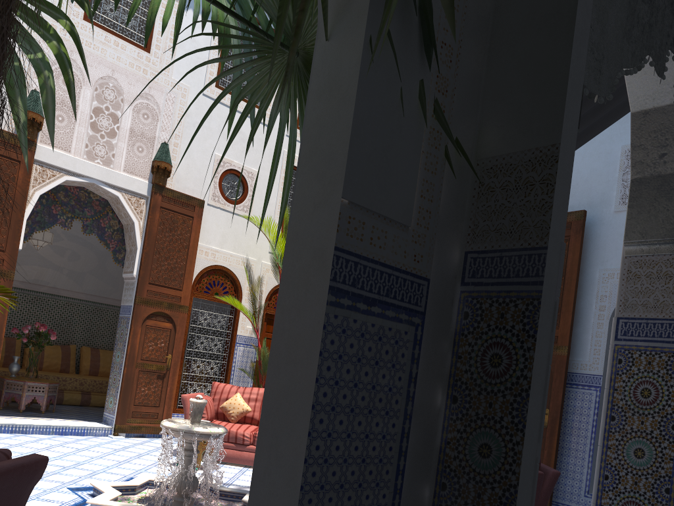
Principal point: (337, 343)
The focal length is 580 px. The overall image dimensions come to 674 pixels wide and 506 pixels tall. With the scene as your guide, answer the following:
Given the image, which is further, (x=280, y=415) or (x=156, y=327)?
(x=156, y=327)

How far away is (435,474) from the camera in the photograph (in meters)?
1.55

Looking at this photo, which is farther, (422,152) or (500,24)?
(500,24)

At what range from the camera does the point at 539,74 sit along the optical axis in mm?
1488

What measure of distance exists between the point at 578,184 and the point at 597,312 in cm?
115

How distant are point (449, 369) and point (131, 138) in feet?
16.6

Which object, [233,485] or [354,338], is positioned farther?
[233,485]

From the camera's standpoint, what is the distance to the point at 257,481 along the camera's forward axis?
44.2 inches

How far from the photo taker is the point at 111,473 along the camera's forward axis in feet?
13.4

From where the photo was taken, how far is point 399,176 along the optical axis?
1371 millimetres

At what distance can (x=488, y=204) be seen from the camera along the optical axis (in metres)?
1.55

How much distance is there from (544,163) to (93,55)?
523 centimetres

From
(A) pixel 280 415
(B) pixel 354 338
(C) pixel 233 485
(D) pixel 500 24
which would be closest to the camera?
(A) pixel 280 415

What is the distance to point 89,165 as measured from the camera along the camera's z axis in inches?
209

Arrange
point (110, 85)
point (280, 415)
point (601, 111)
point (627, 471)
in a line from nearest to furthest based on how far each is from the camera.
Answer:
point (280, 415), point (627, 471), point (601, 111), point (110, 85)

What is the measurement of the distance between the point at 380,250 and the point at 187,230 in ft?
16.4

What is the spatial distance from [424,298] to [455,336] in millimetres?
167

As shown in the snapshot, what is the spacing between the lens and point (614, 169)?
4730mm

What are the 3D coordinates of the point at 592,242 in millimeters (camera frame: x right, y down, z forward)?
(2115, -846, 4782)

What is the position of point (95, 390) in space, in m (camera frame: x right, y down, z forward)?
(-2.98, 0.57, 7.10)

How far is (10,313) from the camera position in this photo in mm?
7031

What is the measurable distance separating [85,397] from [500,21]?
6641mm

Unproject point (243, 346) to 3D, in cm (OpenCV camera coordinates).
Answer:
(-107, 3, 661)
